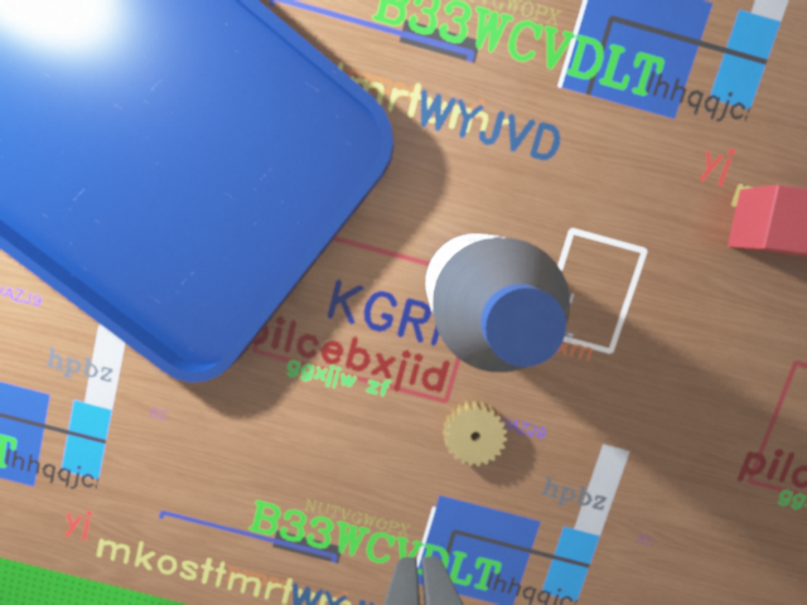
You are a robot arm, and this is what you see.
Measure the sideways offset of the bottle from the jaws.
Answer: Right 38 millimeters.
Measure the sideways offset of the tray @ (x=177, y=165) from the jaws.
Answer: Left 152 millimeters.
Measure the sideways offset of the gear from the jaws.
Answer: Right 55 millimeters.
